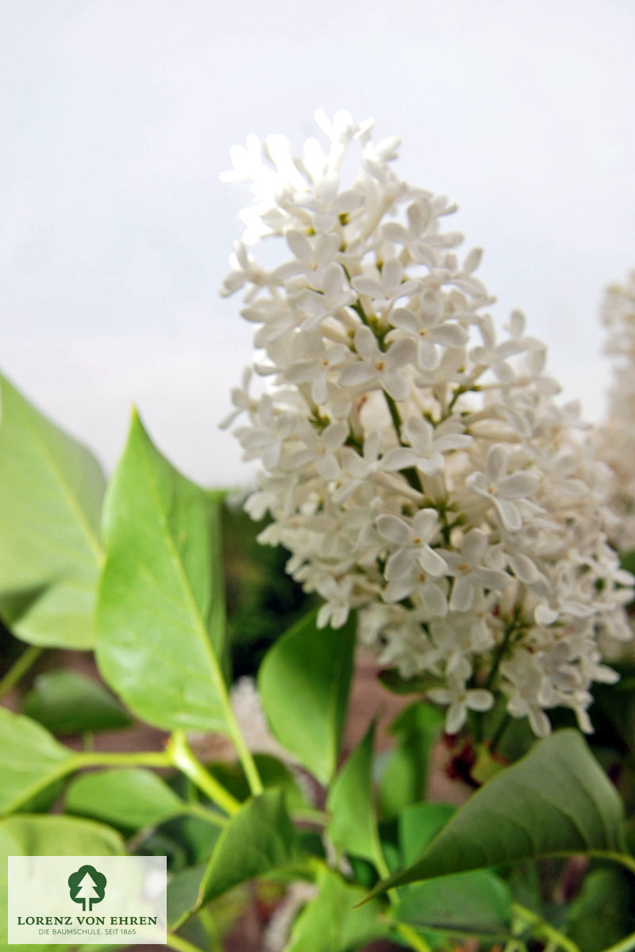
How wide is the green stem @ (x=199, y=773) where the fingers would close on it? Best guess: 0.4 cm.
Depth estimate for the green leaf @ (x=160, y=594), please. Roughly 25.5 cm from the viewpoint.
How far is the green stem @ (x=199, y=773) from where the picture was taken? It's 27.1 cm away.
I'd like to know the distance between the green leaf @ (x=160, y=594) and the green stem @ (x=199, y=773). Somewhere around 4.9 cm.
